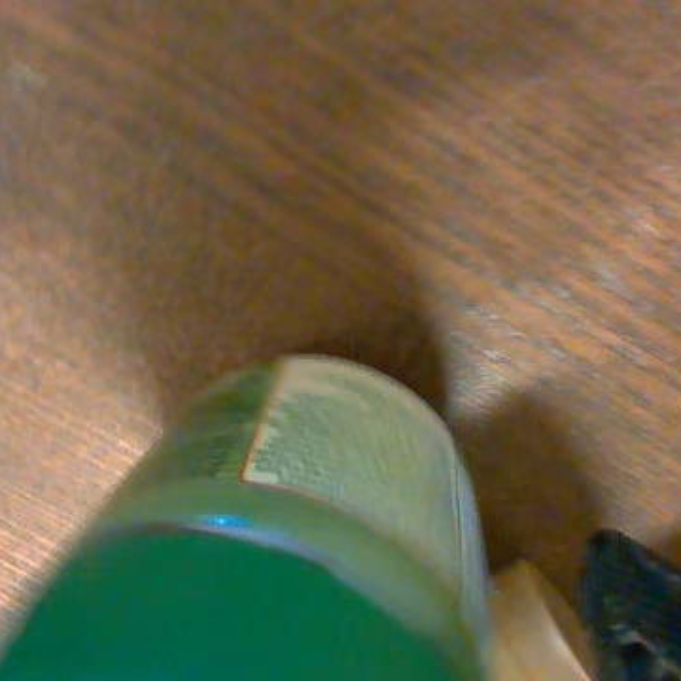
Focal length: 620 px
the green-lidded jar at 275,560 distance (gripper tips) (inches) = 1
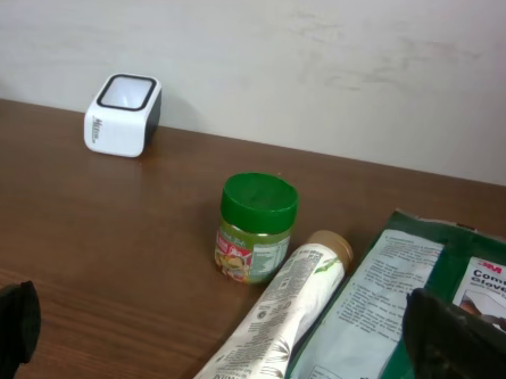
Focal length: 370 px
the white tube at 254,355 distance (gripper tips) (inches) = 7
